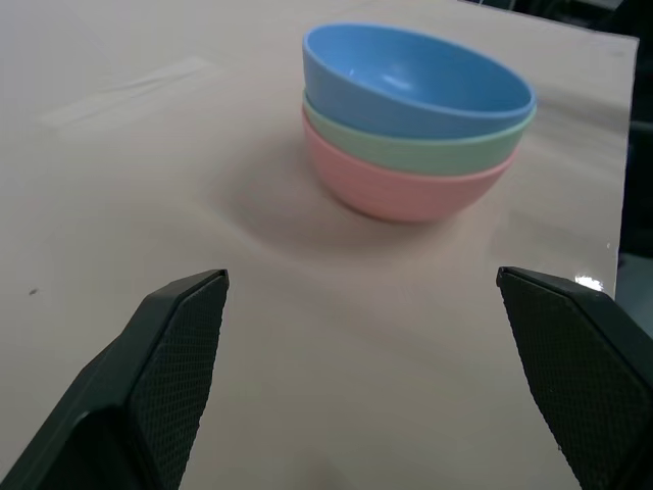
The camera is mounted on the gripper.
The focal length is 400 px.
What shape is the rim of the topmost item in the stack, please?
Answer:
Round
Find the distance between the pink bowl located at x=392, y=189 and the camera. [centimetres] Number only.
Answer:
21.7
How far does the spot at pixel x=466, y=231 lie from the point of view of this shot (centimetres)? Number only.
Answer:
25.5
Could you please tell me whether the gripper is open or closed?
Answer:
The gripper is open, with a wide gap between its two black fingers.
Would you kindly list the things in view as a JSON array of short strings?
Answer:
["blue bowl", "green bowl", "pink bowl", "white table", "black gripper fingers"]
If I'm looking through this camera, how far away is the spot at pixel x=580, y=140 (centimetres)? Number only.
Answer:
36.7
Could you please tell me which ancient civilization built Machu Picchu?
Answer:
Machu Picchu was built by the Inca civilization.
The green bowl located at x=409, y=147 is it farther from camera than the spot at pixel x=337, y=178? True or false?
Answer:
false
